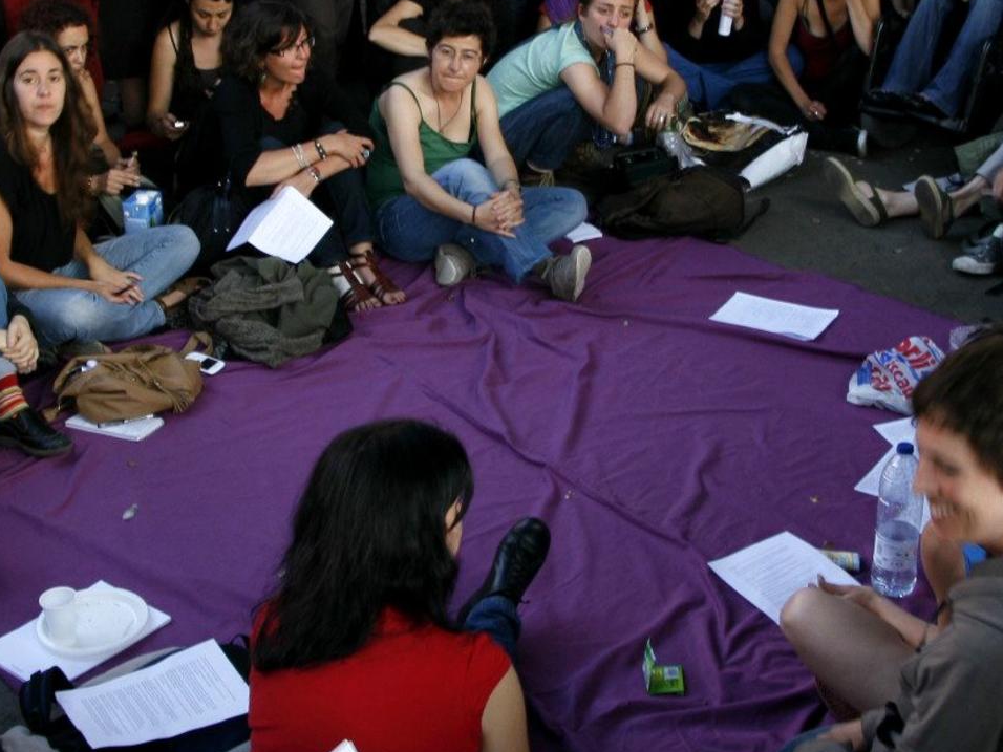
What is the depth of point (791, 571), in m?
3.84
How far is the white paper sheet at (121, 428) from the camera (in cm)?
455.9
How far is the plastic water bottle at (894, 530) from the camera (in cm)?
379.1
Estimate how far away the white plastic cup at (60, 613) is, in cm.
358.8
